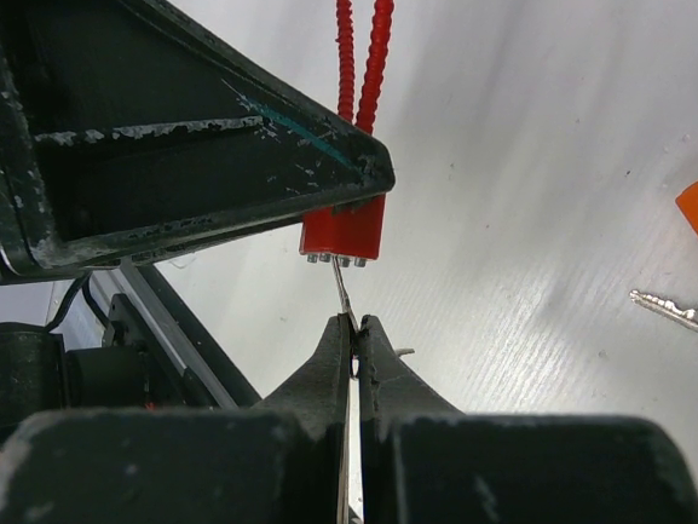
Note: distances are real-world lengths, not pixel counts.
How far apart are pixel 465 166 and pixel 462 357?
0.089 meters

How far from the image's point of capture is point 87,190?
0.336ft

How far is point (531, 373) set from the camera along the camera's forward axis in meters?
0.193

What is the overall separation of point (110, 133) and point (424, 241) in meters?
0.161

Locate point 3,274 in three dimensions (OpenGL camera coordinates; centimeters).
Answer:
(-7.3, -0.3, -10.1)

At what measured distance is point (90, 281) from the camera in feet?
1.788

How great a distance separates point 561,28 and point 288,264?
0.645ft

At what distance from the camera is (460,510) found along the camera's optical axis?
0.030 metres

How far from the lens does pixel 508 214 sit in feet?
0.666

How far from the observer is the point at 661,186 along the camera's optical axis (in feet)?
0.537

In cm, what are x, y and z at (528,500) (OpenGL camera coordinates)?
(1.2, -1.6, -3.0)

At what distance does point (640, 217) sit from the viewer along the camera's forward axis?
0.168 metres

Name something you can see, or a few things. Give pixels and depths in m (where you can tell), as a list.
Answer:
- thin key (342, 294)
- loose key (684, 315): 0.156 m

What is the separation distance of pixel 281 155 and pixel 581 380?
0.144 metres

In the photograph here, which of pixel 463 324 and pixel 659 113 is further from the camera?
pixel 463 324

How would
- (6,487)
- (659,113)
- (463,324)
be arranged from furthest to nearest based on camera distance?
1. (463,324)
2. (659,113)
3. (6,487)

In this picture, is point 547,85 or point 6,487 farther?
point 547,85

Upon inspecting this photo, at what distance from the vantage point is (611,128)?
176mm
